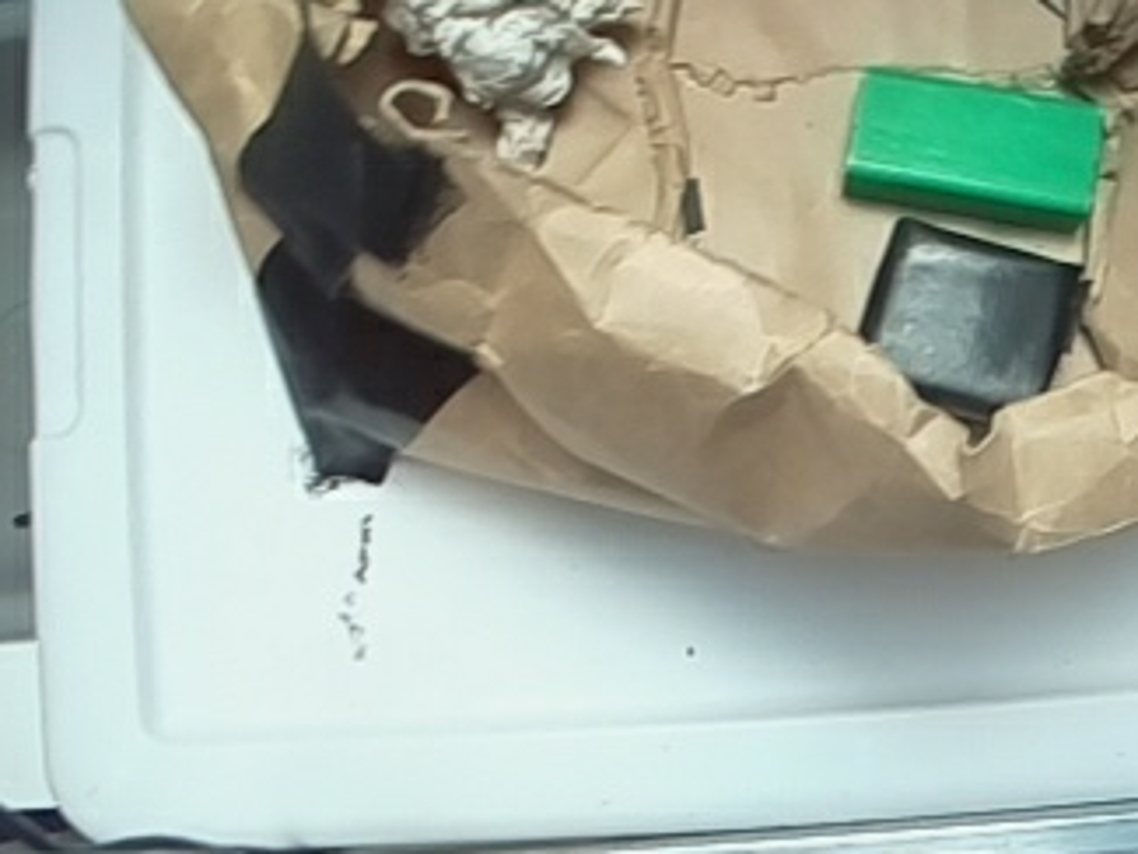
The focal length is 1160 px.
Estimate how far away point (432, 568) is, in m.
0.28
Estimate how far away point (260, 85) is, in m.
0.19
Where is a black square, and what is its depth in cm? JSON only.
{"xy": [971, 313], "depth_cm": 27.8}
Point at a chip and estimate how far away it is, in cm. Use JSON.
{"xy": [978, 145], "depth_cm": 28.1}
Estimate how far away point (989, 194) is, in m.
0.28
